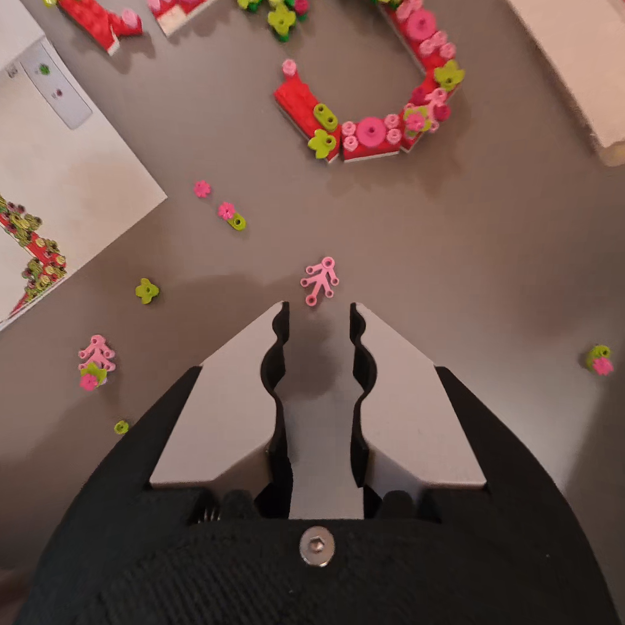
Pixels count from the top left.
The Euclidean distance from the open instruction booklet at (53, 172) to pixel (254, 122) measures 5.0 inches.
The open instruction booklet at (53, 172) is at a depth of 7.8 inches.
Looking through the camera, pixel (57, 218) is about 7.8 inches away.
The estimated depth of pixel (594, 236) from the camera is 7.0 inches.
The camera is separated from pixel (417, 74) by 7.5 inches.
